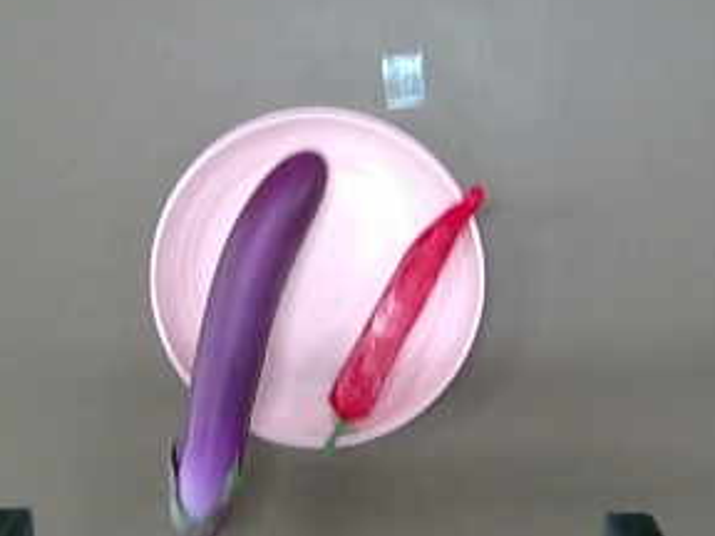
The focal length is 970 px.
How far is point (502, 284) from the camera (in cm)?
57.8
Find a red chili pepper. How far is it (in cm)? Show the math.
Location: (410, 284)
Endpoints: (325, 447), (455, 204)
Apparent size = √((455 − 325)² + (447 − 204)²) = 276 px
Real size ≈ 15.9 cm
Depth = focal length × real size ÷ apparent size = 970 × 15.9 ÷ 276 = 55.9 cm
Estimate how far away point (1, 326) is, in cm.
59.4
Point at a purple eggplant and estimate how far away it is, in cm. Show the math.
Location: (261, 246)
Endpoints: (179, 535), (292, 154)
Apparent size = √((292 − 179)² + (535 − 154)²) = 397 px
Real size ≈ 21.6 cm
Depth = focal length × real size ÷ apparent size = 970 × 21.6 ÷ 397 = 52.8 cm
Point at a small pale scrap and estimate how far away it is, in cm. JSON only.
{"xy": [405, 65], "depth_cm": 58.0}
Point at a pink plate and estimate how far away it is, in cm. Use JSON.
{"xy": [388, 189], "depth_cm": 57.3}
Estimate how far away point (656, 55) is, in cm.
57.2
